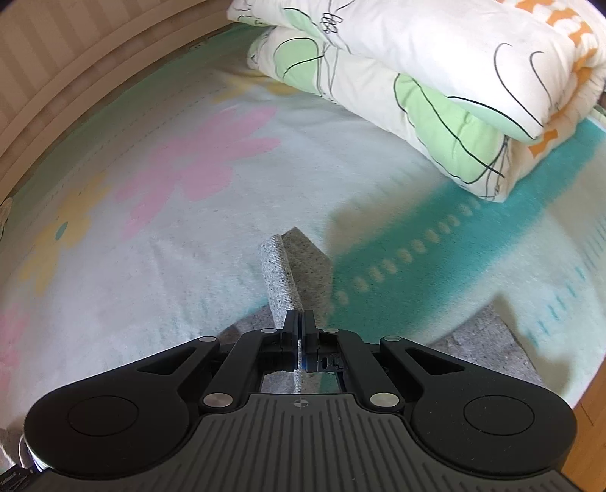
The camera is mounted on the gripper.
Question: Give a pixel on any blanket, and its distance along the optical axis in centimetres. If something is missing from the image, reply "skip".
Answer: <171, 246>, 30 cm

